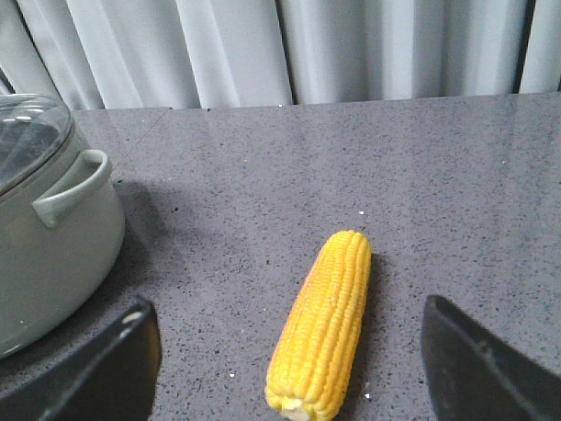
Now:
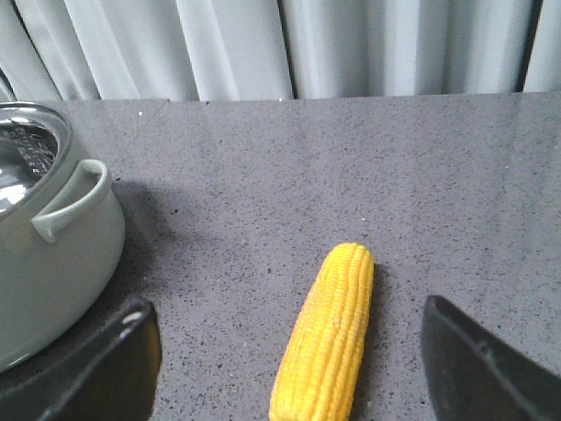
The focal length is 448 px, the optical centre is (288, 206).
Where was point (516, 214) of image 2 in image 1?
[513, 205]
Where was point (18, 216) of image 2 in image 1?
[19, 199]
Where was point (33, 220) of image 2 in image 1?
[34, 203]
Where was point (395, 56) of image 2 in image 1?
[392, 61]
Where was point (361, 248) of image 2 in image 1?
[358, 235]
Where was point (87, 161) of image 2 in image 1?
[88, 151]
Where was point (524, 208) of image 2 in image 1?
[521, 199]
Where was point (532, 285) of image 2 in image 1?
[531, 270]
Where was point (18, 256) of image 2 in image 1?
[18, 238]
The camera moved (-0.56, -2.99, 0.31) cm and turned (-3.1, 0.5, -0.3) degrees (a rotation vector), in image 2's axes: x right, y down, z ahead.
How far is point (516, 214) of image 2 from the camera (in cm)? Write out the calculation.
Match in image 1: (513, 205)
Lens distortion: small
Corrected for the turn = (513, 205) rotated by (3.1, -0.5, 0.3) degrees = (509, 182)
Shift in y = 182 − 214 = -32 px
Pixels from centre = 182 − 206 = -24 px
Depth = (focal length × move down − pixels from centre × move ahead) / shift = (448 × (-2.99) − (-24) × 0.31) / (-32) = (-1339.52 − (-7.44)) / (-32) = -1332.08 / (-32) = 41.6 cm
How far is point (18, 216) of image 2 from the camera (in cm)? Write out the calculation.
Match in image 1: (19, 199)
Lens distortion: small
Corrected for the turn = (19, 199) rotated by (3.1, -0.5, 0.3) degrees = (13, 173)
Shift in y = 173 − 216 = -43 px
Pixels from centre = 173 − 206 = -33 px
Depth = (focal length × move down − pixels from centre × move ahead) / shift = (448 × (-2.99) − (-33) × 0.31) / (-43) = (-1339.52 − (-10.23)) / (-43) = -1329.29 / (-43) = 30.9 cm
